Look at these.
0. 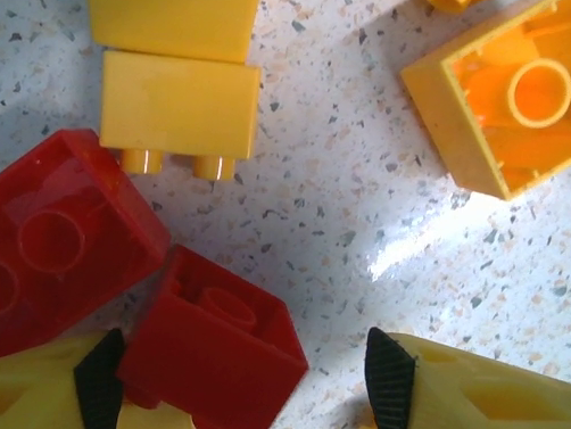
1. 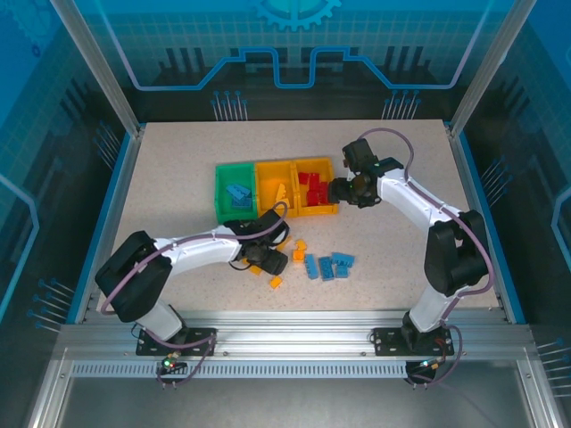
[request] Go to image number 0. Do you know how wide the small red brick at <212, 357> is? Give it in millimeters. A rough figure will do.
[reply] 33 millimeters
